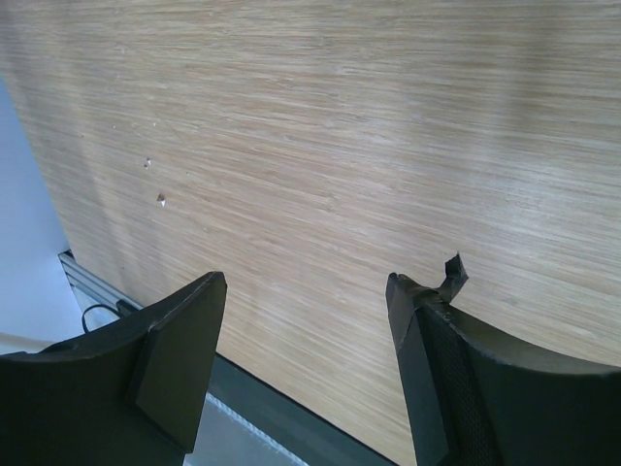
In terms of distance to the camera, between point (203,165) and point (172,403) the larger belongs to point (203,165).
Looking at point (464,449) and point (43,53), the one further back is point (43,53).
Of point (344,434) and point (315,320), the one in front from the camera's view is point (315,320).
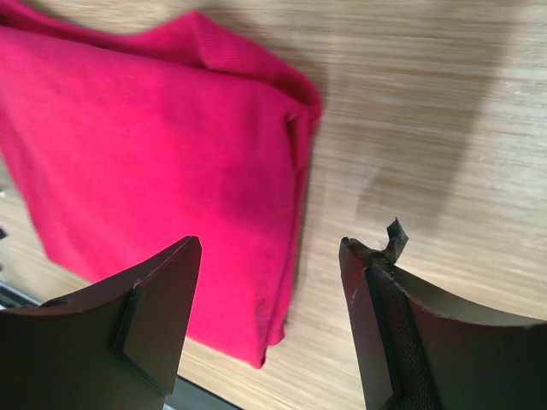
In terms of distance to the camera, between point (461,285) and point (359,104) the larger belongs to point (461,285).
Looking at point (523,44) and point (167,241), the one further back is point (167,241).
